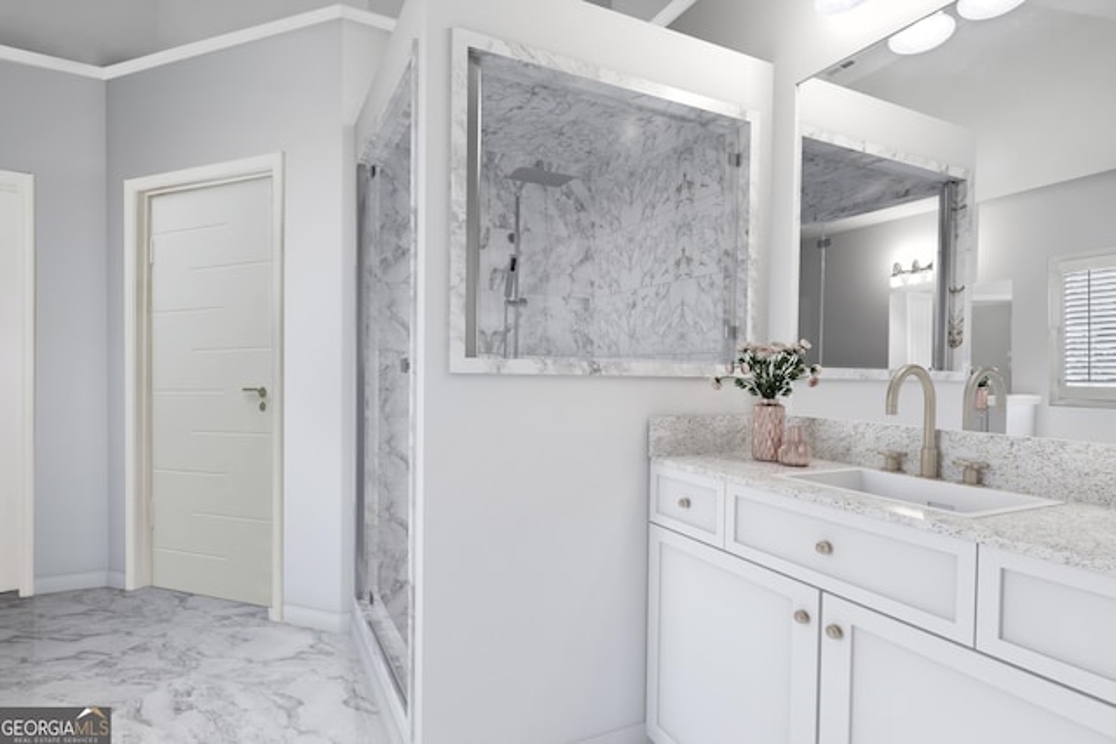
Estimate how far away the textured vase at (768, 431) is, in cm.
194.4
